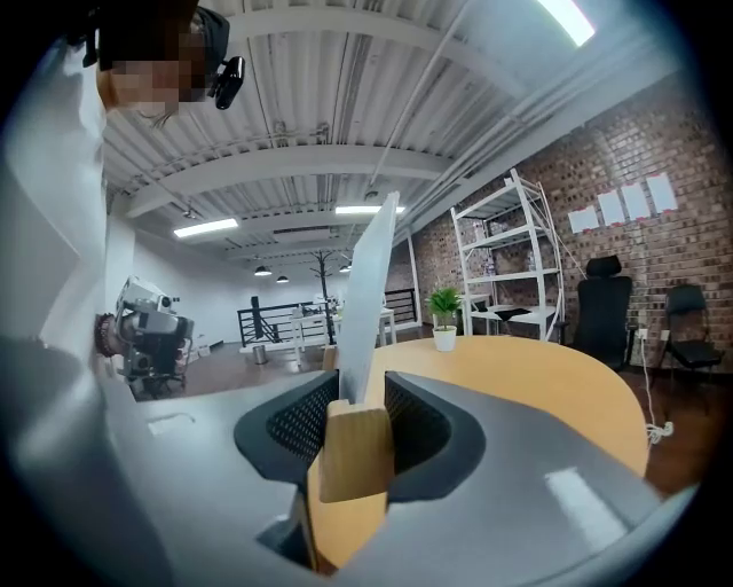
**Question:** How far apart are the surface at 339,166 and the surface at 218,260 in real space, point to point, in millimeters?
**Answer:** 5047

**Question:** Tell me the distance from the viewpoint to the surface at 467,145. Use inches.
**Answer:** 79.1

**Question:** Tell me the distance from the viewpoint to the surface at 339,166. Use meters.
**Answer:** 2.015

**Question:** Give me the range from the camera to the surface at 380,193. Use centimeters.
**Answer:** 344.7

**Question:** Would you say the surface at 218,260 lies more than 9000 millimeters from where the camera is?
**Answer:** No

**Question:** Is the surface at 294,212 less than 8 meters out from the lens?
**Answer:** Yes

